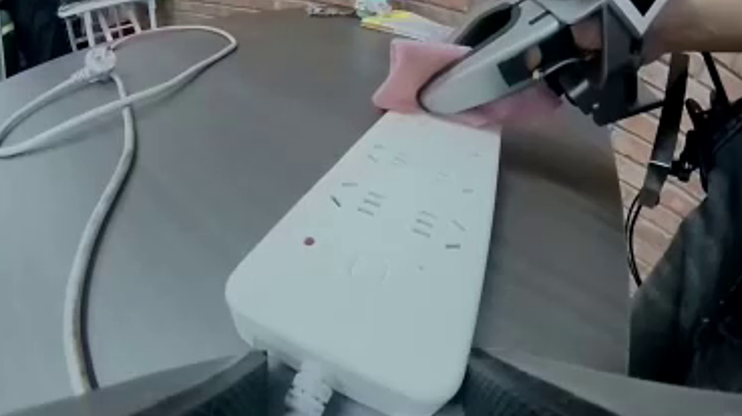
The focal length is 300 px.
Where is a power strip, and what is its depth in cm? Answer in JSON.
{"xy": [377, 250], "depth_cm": 11.6}
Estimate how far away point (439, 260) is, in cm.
11.6
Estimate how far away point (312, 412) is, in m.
0.09
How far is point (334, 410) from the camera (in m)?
0.10
